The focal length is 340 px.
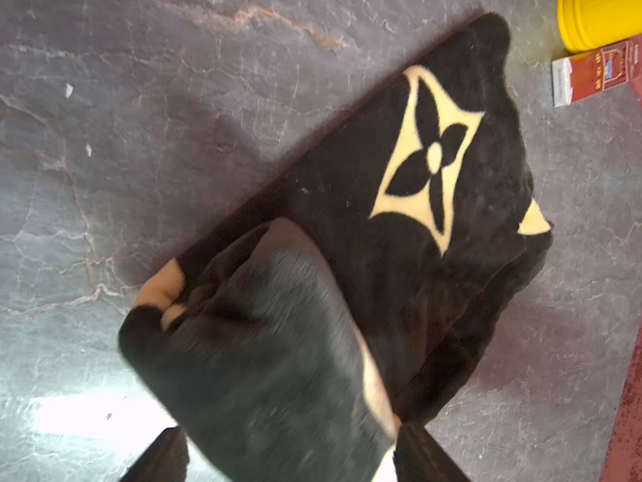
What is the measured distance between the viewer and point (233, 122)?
21.9 centimetres

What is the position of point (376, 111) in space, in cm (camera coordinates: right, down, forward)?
(4.1, -9.3, 26.7)

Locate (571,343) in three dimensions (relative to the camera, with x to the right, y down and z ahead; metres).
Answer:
(0.356, 0.139, 0.513)

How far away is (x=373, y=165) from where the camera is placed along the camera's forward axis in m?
0.271

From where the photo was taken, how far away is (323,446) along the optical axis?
154 mm

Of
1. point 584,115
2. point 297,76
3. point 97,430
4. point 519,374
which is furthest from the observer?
point 584,115

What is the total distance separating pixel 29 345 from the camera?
0.543 ft

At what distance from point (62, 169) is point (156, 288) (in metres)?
0.077

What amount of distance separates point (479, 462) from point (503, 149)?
1.100 ft

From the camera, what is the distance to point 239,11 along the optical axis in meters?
0.216

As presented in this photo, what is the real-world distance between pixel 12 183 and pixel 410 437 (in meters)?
0.206

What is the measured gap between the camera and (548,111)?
0.425m

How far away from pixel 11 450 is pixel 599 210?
681 millimetres

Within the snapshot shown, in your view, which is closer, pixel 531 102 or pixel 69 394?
pixel 69 394

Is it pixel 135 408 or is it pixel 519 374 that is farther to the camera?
pixel 519 374

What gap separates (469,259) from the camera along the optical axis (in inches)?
13.59

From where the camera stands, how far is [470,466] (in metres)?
0.401

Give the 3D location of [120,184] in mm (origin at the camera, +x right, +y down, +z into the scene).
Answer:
(-116, -30, 185)

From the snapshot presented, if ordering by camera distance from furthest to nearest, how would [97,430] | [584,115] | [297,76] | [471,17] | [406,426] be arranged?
[584,115] > [471,17] > [297,76] > [97,430] > [406,426]

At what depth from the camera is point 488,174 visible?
1.143 ft

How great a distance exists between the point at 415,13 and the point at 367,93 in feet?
0.277

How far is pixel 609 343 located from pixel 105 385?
71.4 centimetres

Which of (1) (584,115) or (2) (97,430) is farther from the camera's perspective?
(1) (584,115)
